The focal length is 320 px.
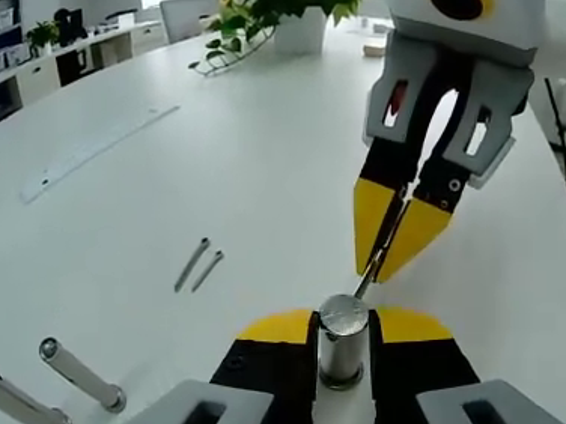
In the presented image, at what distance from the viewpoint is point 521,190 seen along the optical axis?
264mm

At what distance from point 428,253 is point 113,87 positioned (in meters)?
0.744

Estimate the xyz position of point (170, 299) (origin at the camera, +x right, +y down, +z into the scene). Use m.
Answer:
(-0.079, 0.062, 0.207)

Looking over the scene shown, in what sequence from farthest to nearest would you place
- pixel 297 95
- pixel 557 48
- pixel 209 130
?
pixel 297 95
pixel 209 130
pixel 557 48

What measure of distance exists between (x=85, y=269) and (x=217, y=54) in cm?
52.6

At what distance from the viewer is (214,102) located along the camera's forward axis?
492mm

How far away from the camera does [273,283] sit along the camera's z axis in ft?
0.704

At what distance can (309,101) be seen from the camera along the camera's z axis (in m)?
0.470

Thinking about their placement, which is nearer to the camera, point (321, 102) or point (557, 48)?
point (557, 48)

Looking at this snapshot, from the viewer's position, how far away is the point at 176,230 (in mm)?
261

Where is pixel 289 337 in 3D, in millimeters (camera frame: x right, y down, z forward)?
(1, 40, 96)

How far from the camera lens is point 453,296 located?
0.615ft

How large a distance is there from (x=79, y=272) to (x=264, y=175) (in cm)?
20.2

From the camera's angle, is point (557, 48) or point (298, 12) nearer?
point (557, 48)

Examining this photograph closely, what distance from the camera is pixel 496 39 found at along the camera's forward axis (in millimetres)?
98

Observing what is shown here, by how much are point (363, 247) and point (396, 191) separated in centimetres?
3.1

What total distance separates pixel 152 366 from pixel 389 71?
0.217m

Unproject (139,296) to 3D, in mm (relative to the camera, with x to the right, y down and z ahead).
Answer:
(-105, 63, 209)

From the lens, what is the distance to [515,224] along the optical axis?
0.749 feet

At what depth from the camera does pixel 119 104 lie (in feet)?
1.762

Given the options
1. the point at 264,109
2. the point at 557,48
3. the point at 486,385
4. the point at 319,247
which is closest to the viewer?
the point at 486,385

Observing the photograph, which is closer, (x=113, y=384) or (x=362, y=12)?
(x=113, y=384)

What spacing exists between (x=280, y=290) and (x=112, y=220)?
0.180m
